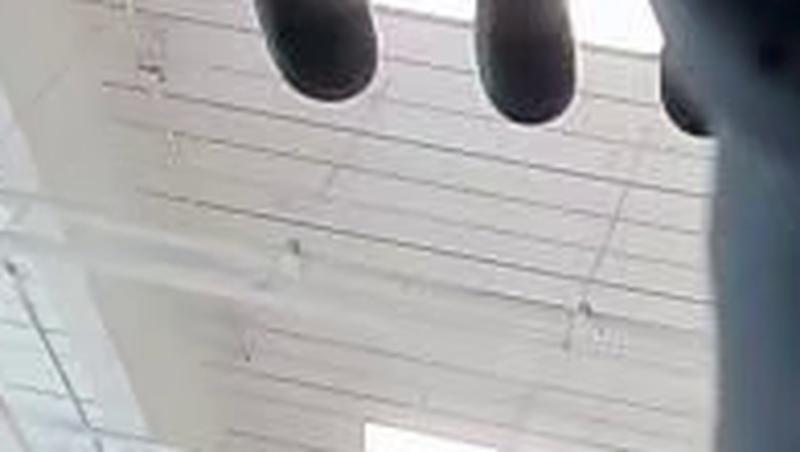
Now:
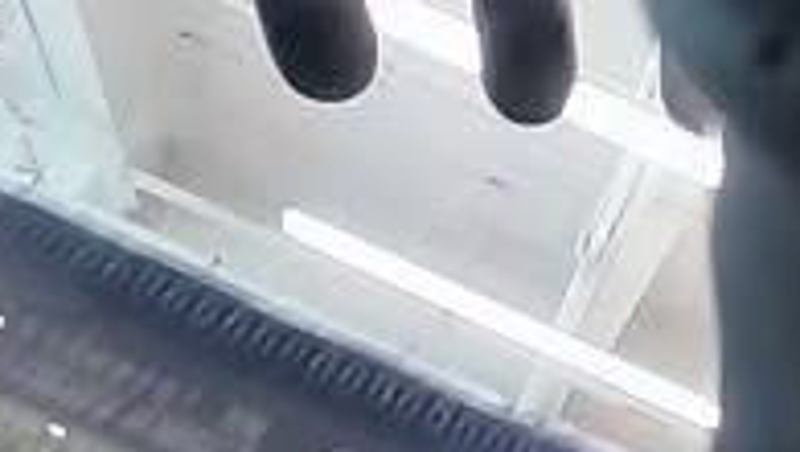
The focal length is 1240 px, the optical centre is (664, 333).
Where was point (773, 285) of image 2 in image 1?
on the gripper
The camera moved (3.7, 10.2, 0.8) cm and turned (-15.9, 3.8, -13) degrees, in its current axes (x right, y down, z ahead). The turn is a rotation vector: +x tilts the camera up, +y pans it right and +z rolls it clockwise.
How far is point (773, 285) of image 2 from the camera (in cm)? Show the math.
Same point in image 1: it moves with the camera, so can't triangulate
Depth by eye ≈ 6.4 cm
